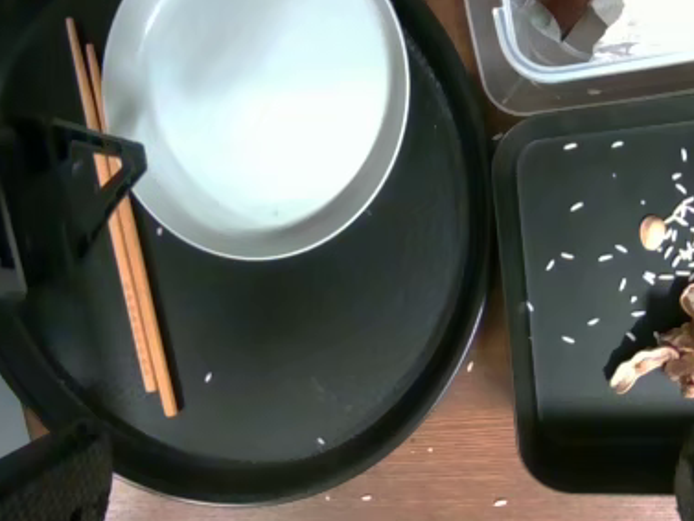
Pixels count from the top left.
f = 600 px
nearest pick (point [440, 343], point [76, 137]):
point [76, 137]
point [70, 45] observed depth:
0.384 m
point [341, 297] observed depth:
0.355 m
